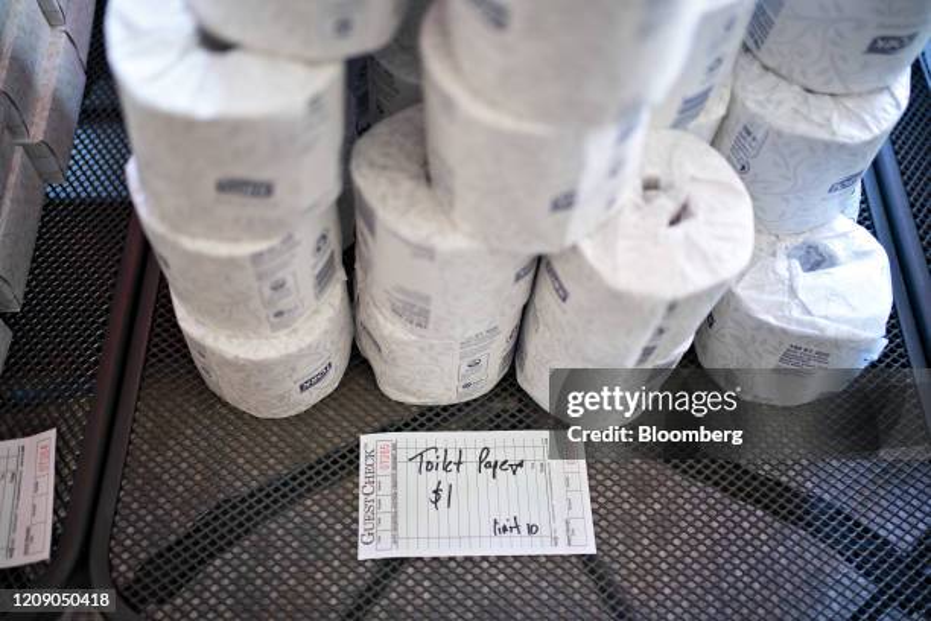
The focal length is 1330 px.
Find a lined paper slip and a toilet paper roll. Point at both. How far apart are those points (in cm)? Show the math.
Lined paper slip: at (472, 495), depth: about 79.7 cm
Toilet paper roll: at (644, 268), depth: about 68.0 cm
Offset in the image plane: about 15.9 cm
Depth offset = 79.7 - 68.0 = 11.7 cm
Distance = sqrt(offset in the image plane^2 + depth offset^2) = sqrt(15.9^2 + 11.7^2) = 19.7 cm
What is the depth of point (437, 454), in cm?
81.0
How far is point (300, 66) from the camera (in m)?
0.622
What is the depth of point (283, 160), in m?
0.630
